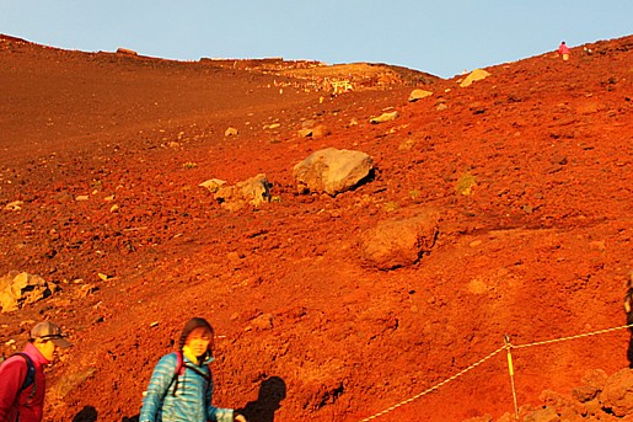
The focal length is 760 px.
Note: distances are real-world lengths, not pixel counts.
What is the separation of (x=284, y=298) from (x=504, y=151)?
14.8 ft

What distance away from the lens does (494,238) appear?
8298 millimetres

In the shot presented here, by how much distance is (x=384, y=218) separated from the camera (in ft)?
31.7

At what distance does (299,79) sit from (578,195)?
30.9 metres

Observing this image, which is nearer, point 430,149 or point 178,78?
point 430,149

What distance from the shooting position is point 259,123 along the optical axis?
17.8 metres

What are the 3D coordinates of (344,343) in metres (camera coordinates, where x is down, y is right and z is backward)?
(1.22, 0.27, -7.19)

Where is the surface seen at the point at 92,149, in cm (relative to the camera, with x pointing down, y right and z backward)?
(-148, -526, -1804)

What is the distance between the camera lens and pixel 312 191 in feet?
37.3

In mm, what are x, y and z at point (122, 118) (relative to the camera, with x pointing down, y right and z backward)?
(-3159, -6565, -25783)

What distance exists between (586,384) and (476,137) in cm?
706

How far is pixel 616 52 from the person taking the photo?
16677 mm

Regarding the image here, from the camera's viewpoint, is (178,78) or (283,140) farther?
(178,78)

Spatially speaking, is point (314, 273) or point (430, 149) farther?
point (430, 149)

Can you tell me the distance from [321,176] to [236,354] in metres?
4.47

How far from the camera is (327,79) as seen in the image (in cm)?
3677

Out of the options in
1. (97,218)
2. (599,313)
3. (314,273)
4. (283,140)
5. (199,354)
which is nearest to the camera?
(199,354)

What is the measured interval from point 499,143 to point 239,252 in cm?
437

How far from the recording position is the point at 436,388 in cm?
641

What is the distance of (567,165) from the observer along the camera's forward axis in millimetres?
9805

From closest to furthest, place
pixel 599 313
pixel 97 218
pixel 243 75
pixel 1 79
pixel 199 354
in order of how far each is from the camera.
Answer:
pixel 199 354
pixel 599 313
pixel 97 218
pixel 1 79
pixel 243 75

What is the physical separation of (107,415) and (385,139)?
7.52m

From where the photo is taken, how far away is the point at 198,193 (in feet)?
41.9
